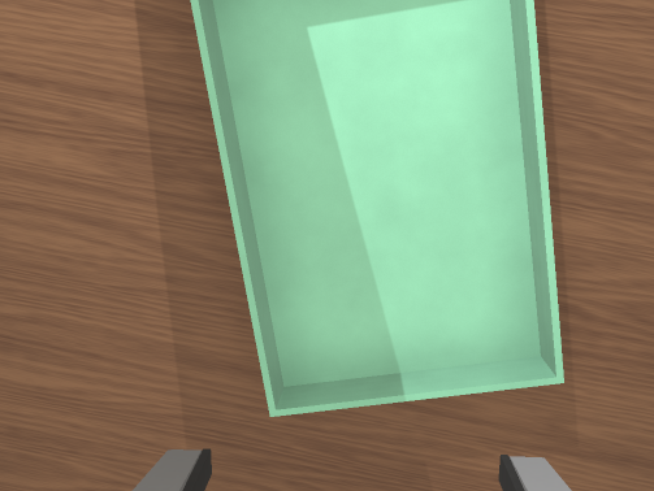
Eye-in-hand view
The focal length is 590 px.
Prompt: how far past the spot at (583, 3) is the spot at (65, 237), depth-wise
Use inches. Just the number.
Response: 2.3

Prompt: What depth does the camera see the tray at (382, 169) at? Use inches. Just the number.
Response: 15.9

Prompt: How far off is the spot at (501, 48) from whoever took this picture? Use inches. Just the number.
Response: 15.1

